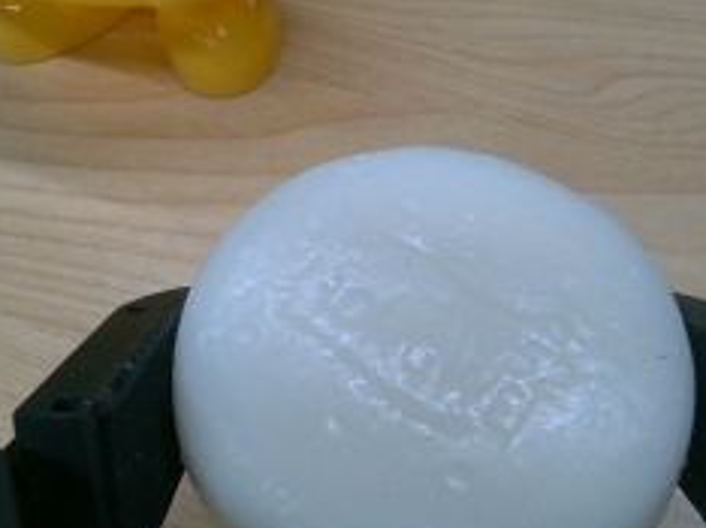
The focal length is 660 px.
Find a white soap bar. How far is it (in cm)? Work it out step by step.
Pixel: (432, 366)
Endpoints: (176, 399), (692, 399)
Apparent span = 692 - 176 = 516 px
Physical span ≈ 6.0 cm
Distance = focal length * physical span / apparent span = 660 * 6.0 / 516 = 7.7 cm
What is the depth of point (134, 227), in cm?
15.2
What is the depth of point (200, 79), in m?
0.168
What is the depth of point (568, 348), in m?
0.074
